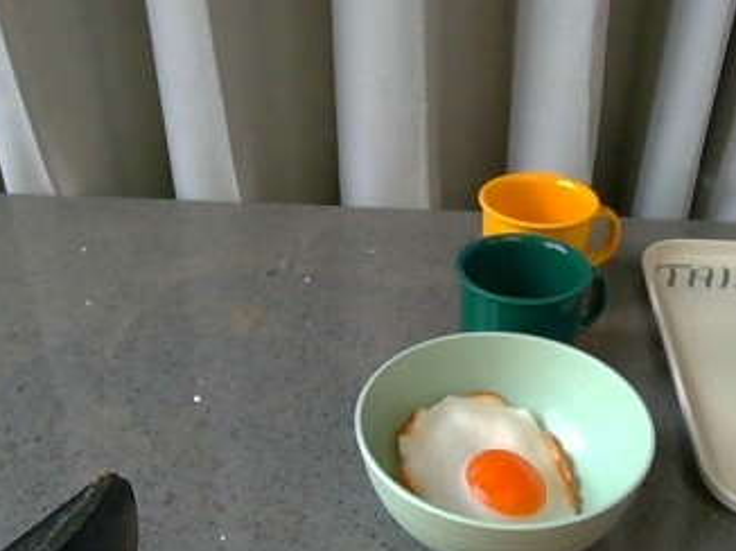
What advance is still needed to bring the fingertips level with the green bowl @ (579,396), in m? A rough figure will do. 0.29 m more.
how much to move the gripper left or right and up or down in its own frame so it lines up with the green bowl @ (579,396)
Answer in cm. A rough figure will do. The gripper should go 7 cm right and 18 cm down.
